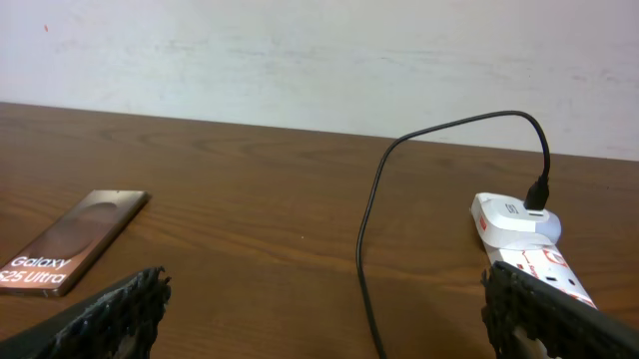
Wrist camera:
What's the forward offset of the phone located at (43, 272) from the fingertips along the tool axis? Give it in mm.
165

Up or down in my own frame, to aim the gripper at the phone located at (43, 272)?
down

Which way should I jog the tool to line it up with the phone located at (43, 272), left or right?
left

